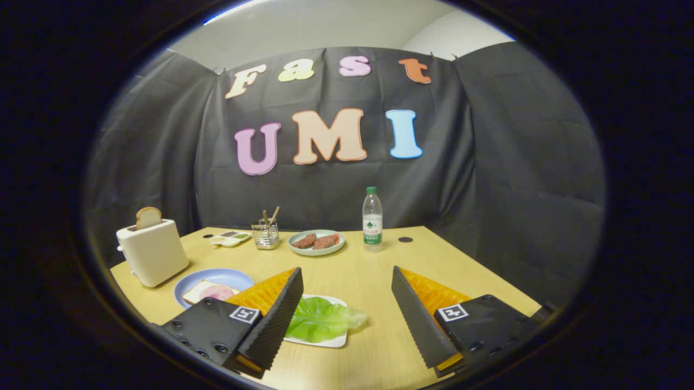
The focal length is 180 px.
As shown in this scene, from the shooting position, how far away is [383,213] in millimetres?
909

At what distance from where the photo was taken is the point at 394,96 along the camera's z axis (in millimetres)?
851

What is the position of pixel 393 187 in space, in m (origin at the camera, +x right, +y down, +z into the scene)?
(0.216, -0.087, 0.906)

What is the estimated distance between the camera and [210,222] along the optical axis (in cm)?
90.6

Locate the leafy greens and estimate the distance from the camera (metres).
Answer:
(323, 318), 0.240 metres

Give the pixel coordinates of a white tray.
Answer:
(335,341)

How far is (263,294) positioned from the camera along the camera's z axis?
0.302 feet

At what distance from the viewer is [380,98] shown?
0.856 meters

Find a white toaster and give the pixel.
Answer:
[153, 251]

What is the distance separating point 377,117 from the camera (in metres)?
0.875

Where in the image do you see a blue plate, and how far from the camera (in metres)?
[230, 275], 0.347 metres

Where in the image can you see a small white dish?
[231, 239]

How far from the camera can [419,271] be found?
1.401ft

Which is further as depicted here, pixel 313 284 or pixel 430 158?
pixel 430 158

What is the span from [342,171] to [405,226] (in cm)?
46.3

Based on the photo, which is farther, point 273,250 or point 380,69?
point 380,69

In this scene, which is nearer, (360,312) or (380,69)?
(360,312)

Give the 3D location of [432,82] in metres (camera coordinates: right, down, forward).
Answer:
(0.533, -0.903, 0.813)

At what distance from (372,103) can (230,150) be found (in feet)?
3.042

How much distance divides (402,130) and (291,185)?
2.302 feet

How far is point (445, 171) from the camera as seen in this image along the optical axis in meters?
0.862

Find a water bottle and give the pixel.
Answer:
[372, 219]

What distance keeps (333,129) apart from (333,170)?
26.2 centimetres
